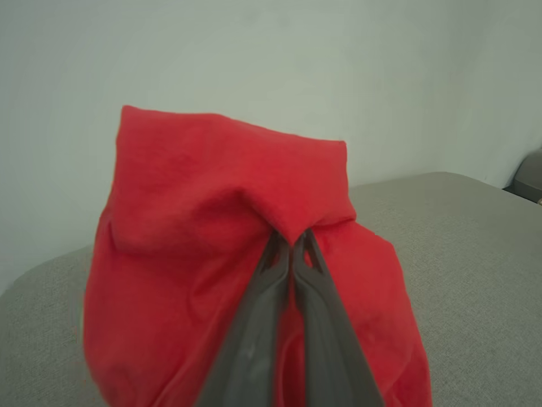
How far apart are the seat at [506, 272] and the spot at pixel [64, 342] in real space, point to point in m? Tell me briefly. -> Around 0.525m, point to point.
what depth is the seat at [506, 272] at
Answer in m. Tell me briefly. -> Approximately 0.350m.
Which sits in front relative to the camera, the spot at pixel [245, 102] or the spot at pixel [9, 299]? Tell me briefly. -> The spot at pixel [9, 299], by the look of it.
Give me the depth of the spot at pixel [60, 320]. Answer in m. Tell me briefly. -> Roughly 0.240m from the viewpoint.
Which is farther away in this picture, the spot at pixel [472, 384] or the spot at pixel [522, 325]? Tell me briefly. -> the spot at pixel [522, 325]
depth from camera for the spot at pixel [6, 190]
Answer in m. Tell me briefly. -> Somewhere near 0.351m.
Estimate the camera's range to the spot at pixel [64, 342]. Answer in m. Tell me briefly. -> Looks like 0.223m.
